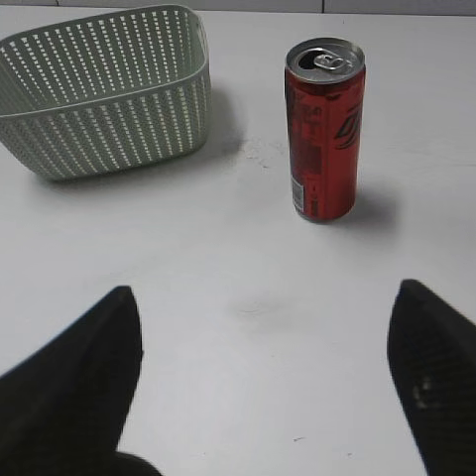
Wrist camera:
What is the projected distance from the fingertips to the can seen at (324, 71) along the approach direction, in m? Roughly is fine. About 0.22 m
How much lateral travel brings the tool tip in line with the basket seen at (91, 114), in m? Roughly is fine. 0.13 m left
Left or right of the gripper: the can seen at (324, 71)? Right
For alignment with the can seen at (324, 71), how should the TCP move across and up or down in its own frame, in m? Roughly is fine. 0.04 m right, 0.03 m up
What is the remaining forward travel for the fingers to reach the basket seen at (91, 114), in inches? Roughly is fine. About 11 in
